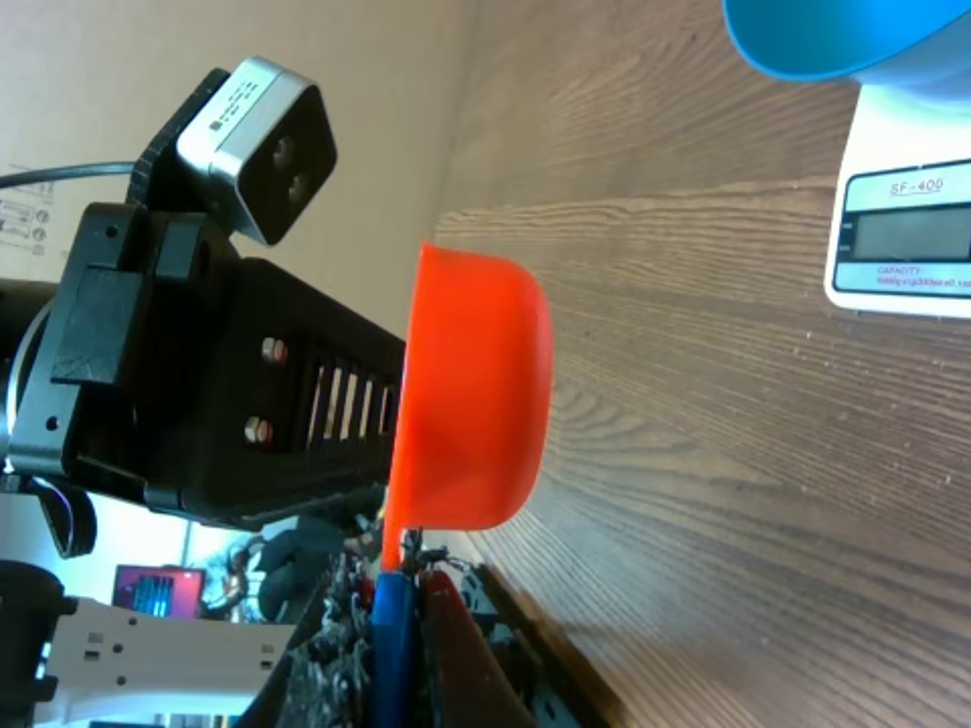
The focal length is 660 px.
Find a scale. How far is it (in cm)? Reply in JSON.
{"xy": [945, 225], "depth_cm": 26.9}
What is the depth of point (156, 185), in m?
0.181
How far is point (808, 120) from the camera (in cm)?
36.7
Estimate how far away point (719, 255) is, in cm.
41.5
